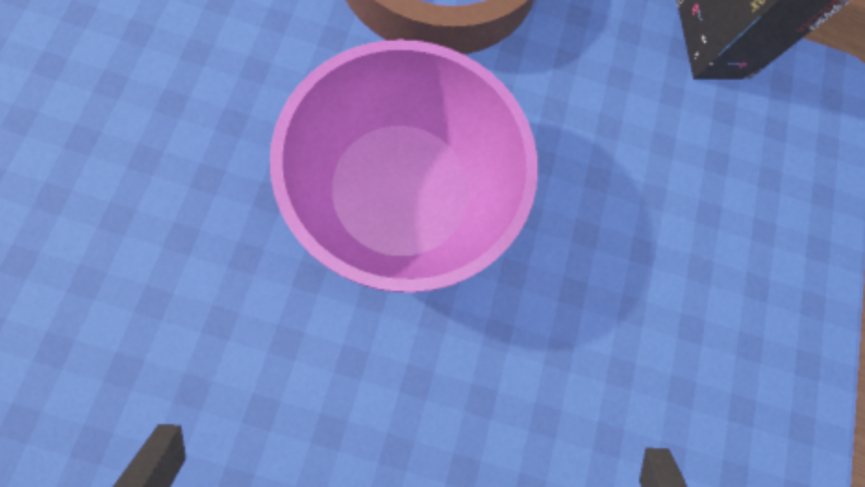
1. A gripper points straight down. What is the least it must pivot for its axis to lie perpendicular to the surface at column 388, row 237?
0°
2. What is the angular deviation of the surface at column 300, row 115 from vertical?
13°
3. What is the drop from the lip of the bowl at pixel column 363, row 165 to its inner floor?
3.5 cm
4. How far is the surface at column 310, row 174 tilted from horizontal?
60°
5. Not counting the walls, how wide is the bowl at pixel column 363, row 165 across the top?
8.4 cm
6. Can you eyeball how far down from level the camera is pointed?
76°
